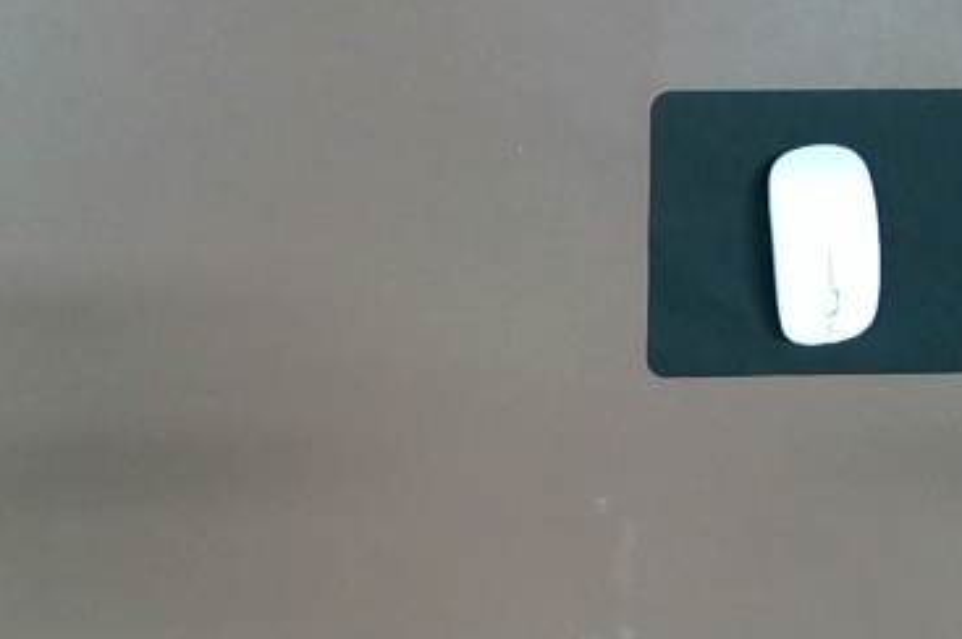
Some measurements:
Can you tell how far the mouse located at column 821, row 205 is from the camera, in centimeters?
55.5 centimeters.

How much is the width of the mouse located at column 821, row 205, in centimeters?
6.0 centimeters.

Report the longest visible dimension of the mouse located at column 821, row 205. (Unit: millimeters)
110 millimeters.

